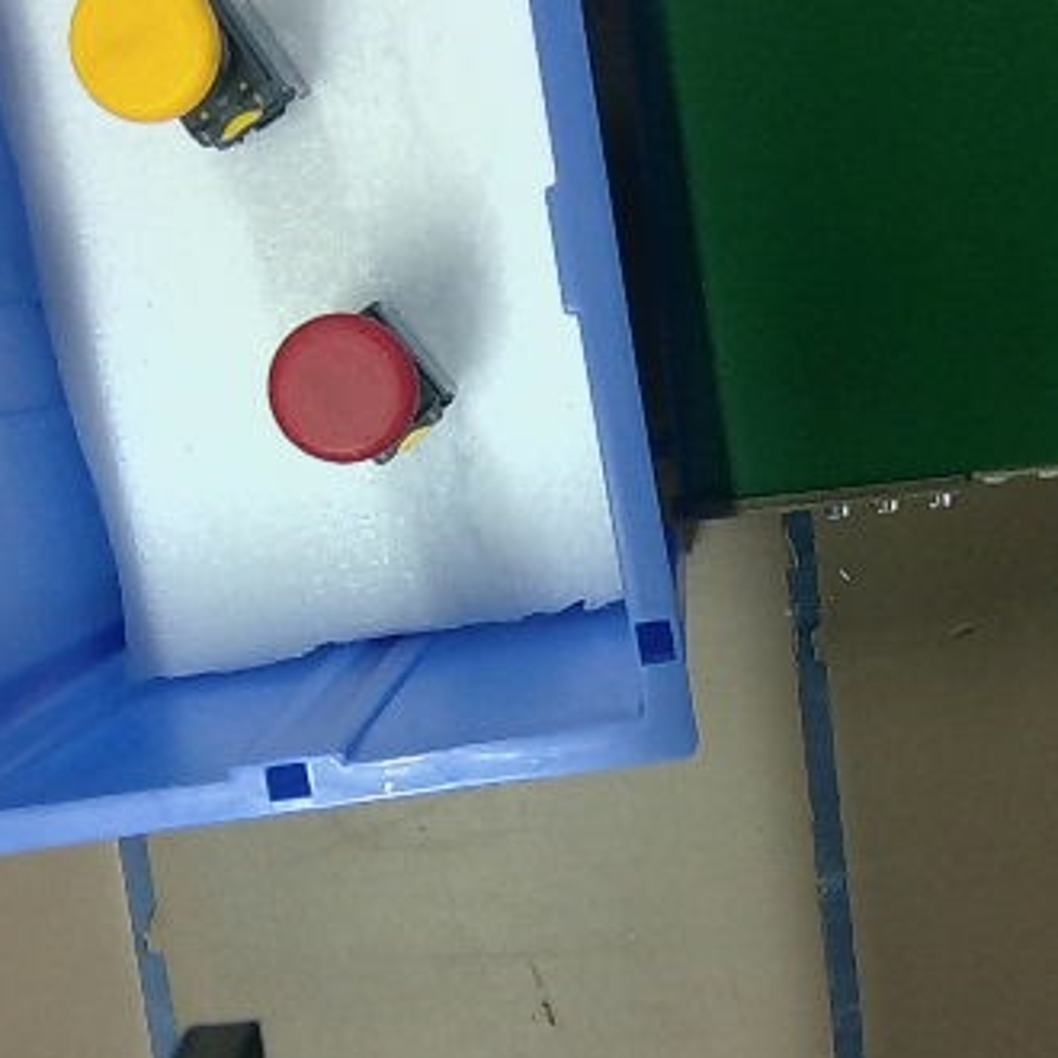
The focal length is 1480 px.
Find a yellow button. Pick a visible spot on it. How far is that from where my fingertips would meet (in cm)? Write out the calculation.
Where the fingertips would meet: at (707, 1051), depth ~ 16.0 cm
Yellow button: at (145, 33), depth ~ 36.9 cm
Forward = object depth - fingertip depth = 36.9 - 16.0 = 20.9 cm
Right of the fingertips ~ -12.4 cm
Down from the fingertips ~ -17.7 cm
Straight-line distance = sqrt(forward**2 + right**2 + down**2) = sqrt(20.9**2 + (-12.4)**2 + (-17.7)**2) = 30.1 cm
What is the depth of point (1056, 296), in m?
0.409
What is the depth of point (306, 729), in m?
0.385
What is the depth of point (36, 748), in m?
0.414
